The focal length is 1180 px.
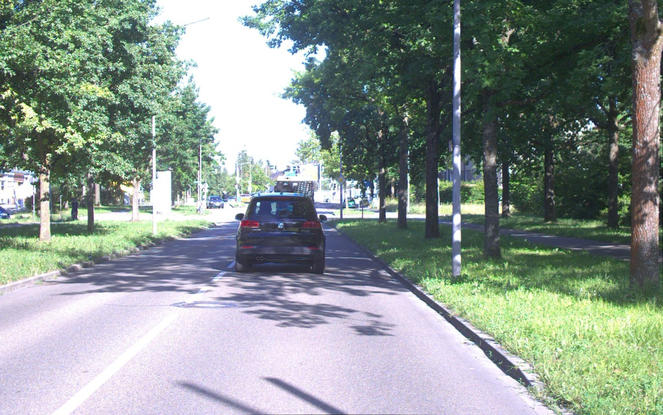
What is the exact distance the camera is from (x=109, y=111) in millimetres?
35762

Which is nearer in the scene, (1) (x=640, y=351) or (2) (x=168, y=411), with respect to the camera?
(2) (x=168, y=411)

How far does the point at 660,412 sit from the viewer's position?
8073 millimetres

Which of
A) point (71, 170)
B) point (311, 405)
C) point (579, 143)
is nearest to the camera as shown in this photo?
point (311, 405)

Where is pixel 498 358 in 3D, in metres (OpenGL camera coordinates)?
(1.68, -1.54, -11.79)

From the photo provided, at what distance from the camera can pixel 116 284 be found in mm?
23043

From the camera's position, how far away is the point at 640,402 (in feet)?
26.9

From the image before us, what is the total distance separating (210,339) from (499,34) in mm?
11007

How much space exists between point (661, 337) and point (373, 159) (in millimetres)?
52614

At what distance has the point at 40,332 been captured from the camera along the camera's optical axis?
46.4ft

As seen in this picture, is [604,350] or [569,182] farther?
[569,182]

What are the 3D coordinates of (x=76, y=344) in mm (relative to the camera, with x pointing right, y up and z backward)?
(-2717, -1509, -12713)

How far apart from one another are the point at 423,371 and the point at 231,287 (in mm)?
10453

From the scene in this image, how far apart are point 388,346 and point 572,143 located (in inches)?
1827

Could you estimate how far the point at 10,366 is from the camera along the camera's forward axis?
11105mm

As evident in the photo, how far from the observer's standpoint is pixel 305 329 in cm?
1438

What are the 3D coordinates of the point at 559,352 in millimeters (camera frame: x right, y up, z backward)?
(2126, -1372, -10939)

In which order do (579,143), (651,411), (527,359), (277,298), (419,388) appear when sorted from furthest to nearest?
1. (579,143)
2. (277,298)
3. (527,359)
4. (419,388)
5. (651,411)

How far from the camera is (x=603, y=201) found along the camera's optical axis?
216 ft

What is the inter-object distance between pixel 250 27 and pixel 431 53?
416 cm

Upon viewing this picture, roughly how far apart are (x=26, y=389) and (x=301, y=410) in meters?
2.40

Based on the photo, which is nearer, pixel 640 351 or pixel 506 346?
pixel 640 351

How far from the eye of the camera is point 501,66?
22249 mm
